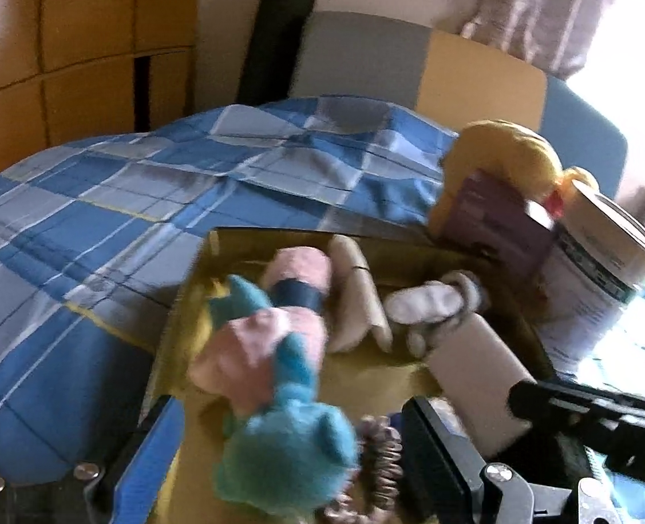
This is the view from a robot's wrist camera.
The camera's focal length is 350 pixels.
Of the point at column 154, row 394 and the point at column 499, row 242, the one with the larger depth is the point at column 499, row 242.
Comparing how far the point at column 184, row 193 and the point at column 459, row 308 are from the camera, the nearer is the point at column 459, row 308.
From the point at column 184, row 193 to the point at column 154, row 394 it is 331 mm.
